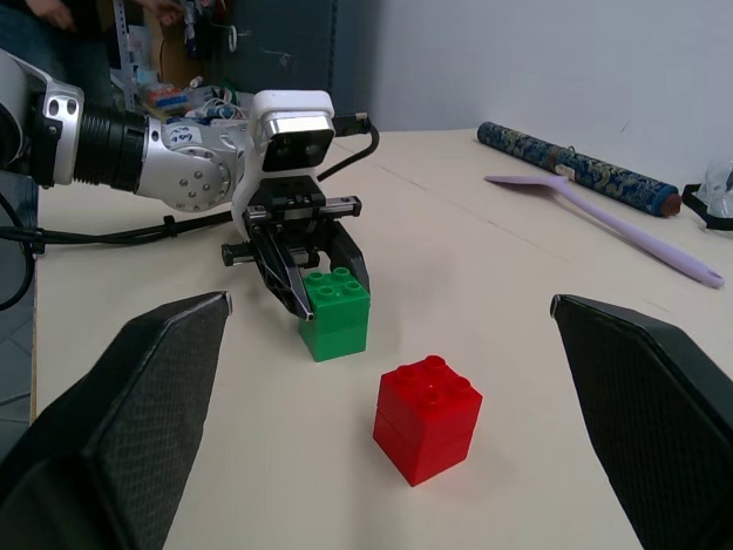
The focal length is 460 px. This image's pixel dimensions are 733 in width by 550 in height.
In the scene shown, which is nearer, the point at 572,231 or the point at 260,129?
the point at 260,129

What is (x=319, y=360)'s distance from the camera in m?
0.259

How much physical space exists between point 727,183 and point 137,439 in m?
0.784

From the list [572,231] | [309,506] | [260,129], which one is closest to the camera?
[309,506]

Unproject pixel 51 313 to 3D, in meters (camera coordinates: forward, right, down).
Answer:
(0.272, -0.187, 0.023)

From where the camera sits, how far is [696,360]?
67 millimetres

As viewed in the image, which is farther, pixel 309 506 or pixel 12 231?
pixel 12 231

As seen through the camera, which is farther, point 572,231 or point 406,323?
point 572,231

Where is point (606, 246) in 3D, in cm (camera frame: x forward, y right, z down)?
(44.7, 23.2, -2.7)

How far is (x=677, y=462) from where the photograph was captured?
0.209 feet

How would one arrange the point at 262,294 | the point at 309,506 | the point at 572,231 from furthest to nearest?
the point at 572,231, the point at 262,294, the point at 309,506

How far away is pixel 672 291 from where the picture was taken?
376 millimetres

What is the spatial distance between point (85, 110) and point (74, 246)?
0.349 feet

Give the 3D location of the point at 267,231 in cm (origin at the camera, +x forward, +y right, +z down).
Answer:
(28.2, -6.0, -2.7)

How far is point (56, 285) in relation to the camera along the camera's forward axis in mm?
298

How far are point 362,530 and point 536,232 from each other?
36.5cm

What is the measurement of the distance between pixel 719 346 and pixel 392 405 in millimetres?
251

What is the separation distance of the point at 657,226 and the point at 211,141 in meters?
0.484

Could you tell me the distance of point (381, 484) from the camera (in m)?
0.193

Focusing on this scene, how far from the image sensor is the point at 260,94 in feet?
0.844

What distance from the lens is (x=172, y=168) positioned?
1.038 feet

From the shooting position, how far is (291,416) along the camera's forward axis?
0.222m

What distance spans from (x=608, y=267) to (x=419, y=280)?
180 millimetres
